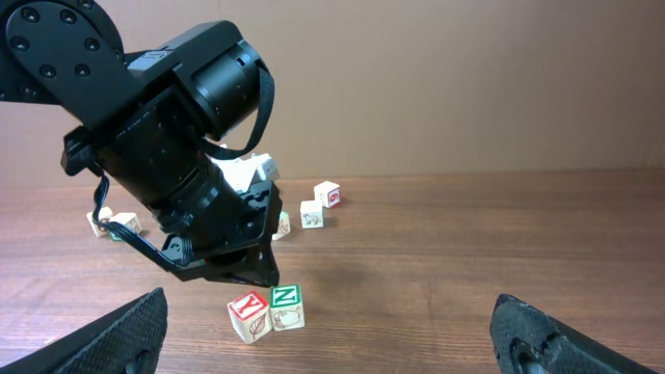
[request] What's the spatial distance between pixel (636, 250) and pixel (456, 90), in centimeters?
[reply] The distance from pixel (636, 250) to pixel (456, 90) is 32.9 cm.
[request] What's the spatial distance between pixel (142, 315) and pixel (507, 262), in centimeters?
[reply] The distance from pixel (142, 315) to pixel (507, 262) is 40.1 cm.
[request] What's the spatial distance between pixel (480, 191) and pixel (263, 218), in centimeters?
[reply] The distance from pixel (480, 191) to pixel (263, 218) is 41.5 cm.
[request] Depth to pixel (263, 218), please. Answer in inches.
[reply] Pixel (263, 218) has a depth from the camera of 10.3 in.
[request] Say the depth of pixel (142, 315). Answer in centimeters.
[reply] The estimated depth of pixel (142, 315) from the camera is 8.3 cm.
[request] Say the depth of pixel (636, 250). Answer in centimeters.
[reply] Looking through the camera, pixel (636, 250) is about 39.2 cm away.
